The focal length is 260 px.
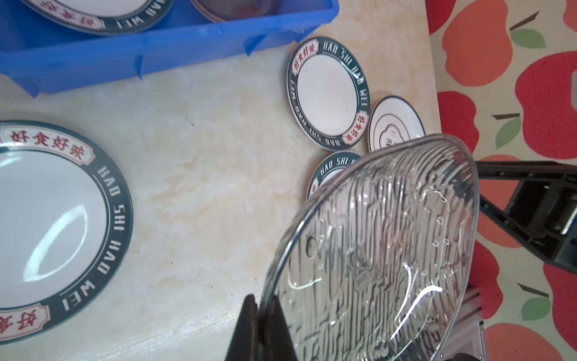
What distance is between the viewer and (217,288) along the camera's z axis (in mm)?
322

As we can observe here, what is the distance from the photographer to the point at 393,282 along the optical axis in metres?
0.148

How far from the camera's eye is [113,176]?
0.815 ft

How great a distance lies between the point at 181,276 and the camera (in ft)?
0.979

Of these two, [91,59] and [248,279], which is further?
[248,279]

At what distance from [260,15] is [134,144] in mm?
239

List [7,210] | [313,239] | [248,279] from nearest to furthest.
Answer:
1. [313,239]
2. [7,210]
3. [248,279]

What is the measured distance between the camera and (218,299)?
1.058ft

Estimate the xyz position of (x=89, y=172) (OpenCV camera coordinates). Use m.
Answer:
(-0.206, -0.007, 0.242)

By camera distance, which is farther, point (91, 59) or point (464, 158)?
point (91, 59)

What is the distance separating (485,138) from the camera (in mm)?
634

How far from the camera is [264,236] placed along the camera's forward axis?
36.3 cm

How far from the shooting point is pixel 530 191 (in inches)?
9.10

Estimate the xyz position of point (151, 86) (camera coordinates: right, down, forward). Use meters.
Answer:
(-0.167, -0.106, 0.285)

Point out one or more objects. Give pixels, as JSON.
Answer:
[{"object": "blue plastic bin", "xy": [157, 51]}, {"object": "clear textured glass plate", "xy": [374, 261]}]

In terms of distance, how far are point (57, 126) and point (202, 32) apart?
0.164 meters

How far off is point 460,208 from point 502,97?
601 millimetres

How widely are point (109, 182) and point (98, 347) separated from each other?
15.6cm
